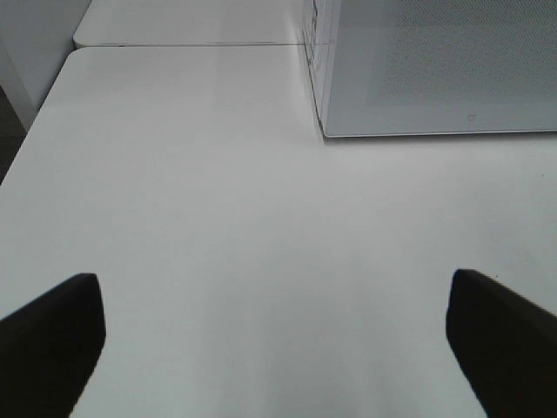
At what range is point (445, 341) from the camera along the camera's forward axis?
35.5cm

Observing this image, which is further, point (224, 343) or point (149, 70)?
point (149, 70)

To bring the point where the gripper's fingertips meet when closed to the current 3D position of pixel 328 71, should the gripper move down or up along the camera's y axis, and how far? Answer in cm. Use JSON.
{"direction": "up", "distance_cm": 15.9}

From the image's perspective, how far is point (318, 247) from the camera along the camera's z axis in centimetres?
42.0

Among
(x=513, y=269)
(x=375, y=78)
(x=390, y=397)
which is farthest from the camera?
(x=375, y=78)

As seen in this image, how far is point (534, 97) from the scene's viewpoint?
0.49 meters

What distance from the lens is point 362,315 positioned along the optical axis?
371 millimetres

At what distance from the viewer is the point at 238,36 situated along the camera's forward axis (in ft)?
2.36

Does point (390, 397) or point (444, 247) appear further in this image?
point (444, 247)

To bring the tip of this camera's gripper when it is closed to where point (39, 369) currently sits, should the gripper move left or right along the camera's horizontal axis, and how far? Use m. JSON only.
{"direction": "left", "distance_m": 0.049}

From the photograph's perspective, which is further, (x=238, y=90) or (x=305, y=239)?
(x=238, y=90)

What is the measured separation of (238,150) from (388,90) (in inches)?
7.33

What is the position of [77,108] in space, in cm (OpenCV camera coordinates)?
(-26.4, -10.8, 57.4)

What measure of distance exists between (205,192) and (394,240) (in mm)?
206

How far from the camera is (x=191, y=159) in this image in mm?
507

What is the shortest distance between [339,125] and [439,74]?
11.8cm

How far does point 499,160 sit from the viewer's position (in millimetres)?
507

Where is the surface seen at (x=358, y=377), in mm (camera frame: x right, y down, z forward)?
(63, 145, 334)

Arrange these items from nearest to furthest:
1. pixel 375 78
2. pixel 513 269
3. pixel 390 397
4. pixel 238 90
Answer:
1. pixel 390 397
2. pixel 513 269
3. pixel 375 78
4. pixel 238 90

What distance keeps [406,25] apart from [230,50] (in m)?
0.34

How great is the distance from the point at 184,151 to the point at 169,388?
0.898 ft

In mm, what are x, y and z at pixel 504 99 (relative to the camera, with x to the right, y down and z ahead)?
(257, -102, 490)

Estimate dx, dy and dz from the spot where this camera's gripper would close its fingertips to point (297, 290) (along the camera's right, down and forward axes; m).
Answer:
(0.018, 0.059, 0.266)

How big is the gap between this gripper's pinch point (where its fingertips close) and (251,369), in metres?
0.24

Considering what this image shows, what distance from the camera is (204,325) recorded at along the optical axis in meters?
0.36

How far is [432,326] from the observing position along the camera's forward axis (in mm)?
364

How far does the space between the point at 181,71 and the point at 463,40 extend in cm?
38.8
